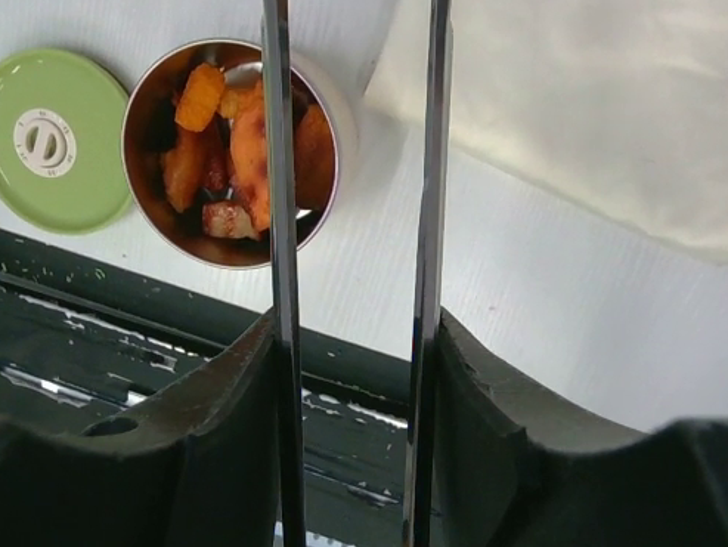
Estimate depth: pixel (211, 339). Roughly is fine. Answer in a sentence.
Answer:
Pixel (211, 339) sits about 41 cm away.
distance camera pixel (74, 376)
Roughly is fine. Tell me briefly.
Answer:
42 cm, roughly.
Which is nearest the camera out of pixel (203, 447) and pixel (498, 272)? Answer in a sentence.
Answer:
Pixel (203, 447) is closer.
